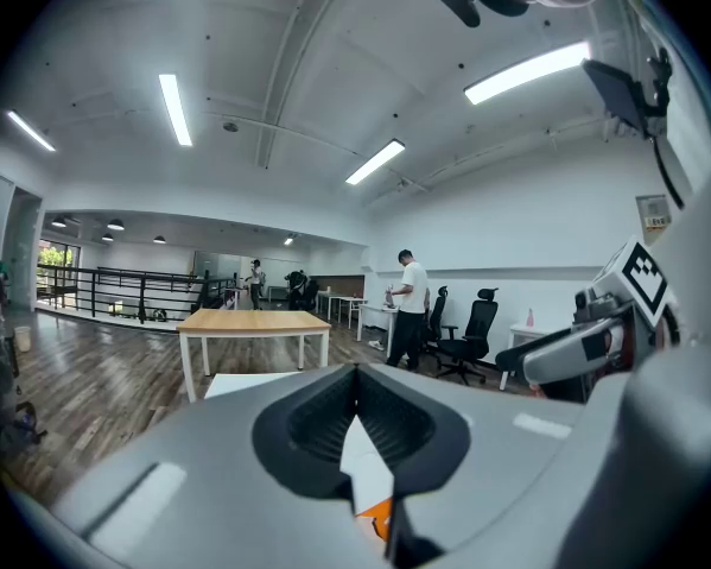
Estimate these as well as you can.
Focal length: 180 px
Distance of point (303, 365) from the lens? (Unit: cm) About 197.9 centimeters
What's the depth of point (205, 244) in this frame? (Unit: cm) About 367.4 centimeters
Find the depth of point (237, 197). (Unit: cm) About 255.8 centimeters
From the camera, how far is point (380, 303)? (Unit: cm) About 387.1 centimeters
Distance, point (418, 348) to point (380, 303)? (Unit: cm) About 183.3 centimeters
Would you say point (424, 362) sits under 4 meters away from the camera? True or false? True
